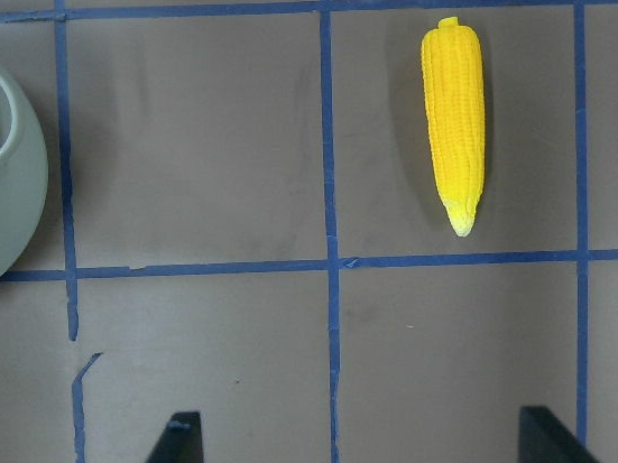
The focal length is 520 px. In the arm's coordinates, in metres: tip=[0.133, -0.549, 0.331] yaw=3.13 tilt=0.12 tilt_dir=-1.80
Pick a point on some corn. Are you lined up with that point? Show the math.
Corn: pixel (452, 66)
Going straight down, the gripper lands at: (326, 299)
Error right in the image ≈ 0.109 m
Error up in the image ≈ 0.198 m
Image right, in the arm's axes = (cos(yaw), sin(yaw)) = (cos(3.13), sin(3.13)) = (-1.000, 0.012)
Image up, in the arm's axes = (-sin(yaw), cos(yaw)) = (-0.012, -1.000)
Move = error right × image right + error up × image up = 0.109 × (-1.000, 0.012) + 0.198 × (-0.012, -1.000) = (-0.111, -0.197) m
Target = tip + move = (0.133, -0.549) + (-0.111, -0.197) = (0.022, -0.746) m
Distance to move = √((-0.111)² + (-0.197)²) = 0.226 m
Lined up (within 0.02 m)? 0.226 ≥ 0.02, so no
